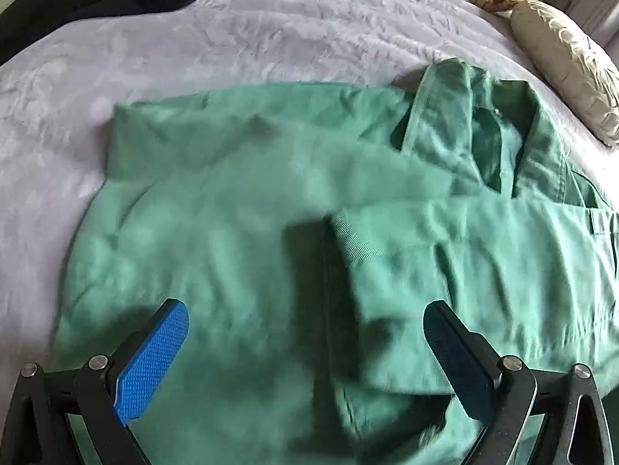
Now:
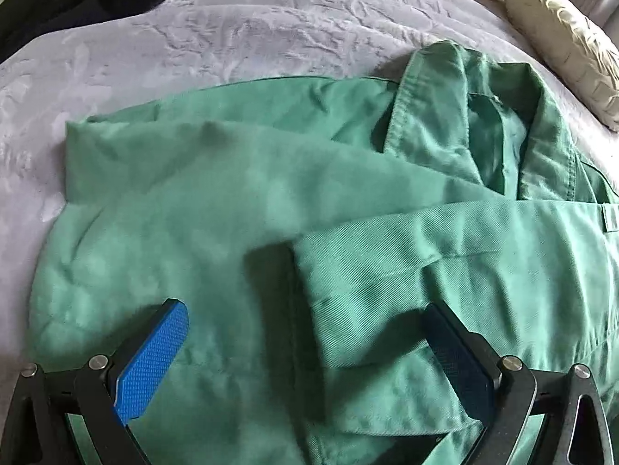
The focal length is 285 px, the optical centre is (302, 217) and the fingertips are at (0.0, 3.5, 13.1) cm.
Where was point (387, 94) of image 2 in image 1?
[404, 103]
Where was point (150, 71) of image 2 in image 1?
[189, 65]
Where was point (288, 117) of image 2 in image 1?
[322, 117]
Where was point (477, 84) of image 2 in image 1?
[480, 98]
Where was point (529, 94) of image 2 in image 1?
[526, 109]
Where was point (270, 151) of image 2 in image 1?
[308, 144]
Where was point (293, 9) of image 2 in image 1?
[321, 21]
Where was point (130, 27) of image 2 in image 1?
[168, 23]
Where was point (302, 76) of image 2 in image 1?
[332, 82]
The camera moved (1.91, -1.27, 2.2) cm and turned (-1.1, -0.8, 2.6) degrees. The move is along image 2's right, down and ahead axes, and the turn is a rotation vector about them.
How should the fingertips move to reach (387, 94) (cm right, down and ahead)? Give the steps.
Match in image 1: (404, 103)
Lens distortion: too large to triangulate
Depth by eye: about 15.1 cm
Right of the camera: about 5.0 cm
Down from the camera: about -7.2 cm
From the fingertips = (right, down, depth) - fingertips = (5.0, -7.2, 15.1) - (0.0, 3.5, 13.1) = (5.0, -10.7, 2.0) cm
Is that point where the fingertips would close? no
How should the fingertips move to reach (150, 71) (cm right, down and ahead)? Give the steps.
Match in image 1: (189, 65)
Lens distortion: too large to triangulate
Depth by eye: about 15.6 cm
Right of the camera: about -10.5 cm
Down from the camera: about -10.1 cm
From the fingertips = (right, down, depth) - fingertips = (-10.5, -10.1, 15.6) - (0.0, 3.5, 13.1) = (-10.5, -13.6, 2.5) cm
Is that point where the fingertips would close? no
